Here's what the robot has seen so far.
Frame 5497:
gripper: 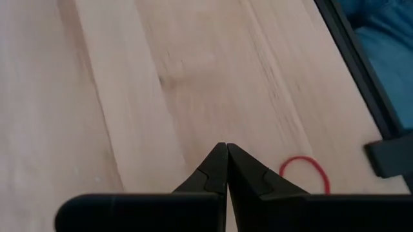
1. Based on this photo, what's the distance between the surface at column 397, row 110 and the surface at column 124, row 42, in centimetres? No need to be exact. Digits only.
23
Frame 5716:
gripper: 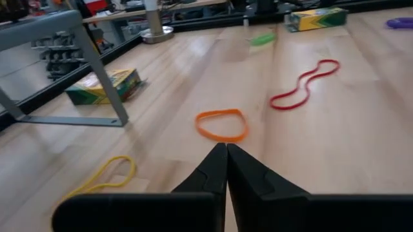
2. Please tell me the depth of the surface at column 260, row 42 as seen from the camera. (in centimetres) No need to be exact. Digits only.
44
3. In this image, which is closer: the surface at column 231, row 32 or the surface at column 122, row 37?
surface at column 231, row 32
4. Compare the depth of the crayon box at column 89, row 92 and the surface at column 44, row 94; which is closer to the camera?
crayon box at column 89, row 92
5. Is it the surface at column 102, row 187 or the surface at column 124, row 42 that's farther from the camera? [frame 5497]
surface at column 124, row 42
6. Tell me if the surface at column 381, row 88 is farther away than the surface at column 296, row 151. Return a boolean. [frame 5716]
true
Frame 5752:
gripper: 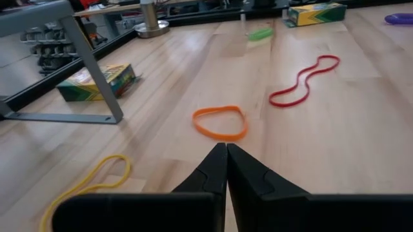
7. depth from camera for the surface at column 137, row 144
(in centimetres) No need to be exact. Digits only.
22
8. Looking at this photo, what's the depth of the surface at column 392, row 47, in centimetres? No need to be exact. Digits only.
31
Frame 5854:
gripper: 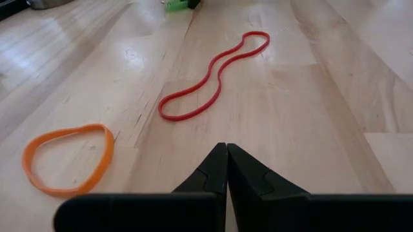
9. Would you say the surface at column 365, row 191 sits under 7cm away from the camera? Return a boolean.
false
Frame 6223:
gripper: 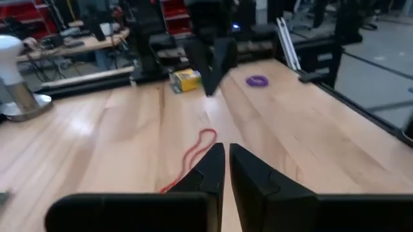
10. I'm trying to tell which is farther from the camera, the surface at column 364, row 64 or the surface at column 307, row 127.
surface at column 364, row 64
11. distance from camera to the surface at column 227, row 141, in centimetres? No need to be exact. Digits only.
33
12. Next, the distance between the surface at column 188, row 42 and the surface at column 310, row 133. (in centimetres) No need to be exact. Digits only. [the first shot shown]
12
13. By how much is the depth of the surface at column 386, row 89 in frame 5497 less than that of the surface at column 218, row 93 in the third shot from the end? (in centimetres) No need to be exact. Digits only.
11
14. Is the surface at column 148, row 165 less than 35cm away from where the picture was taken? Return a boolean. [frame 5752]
true
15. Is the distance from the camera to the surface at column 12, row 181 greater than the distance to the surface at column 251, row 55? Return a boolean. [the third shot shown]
false
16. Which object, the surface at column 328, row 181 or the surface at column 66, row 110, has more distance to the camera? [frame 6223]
surface at column 66, row 110
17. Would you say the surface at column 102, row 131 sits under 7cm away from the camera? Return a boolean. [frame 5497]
false
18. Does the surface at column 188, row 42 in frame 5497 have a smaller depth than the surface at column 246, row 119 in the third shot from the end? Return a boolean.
true
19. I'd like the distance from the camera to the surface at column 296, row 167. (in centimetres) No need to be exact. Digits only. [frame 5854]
11
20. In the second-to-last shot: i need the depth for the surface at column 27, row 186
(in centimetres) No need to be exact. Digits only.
13
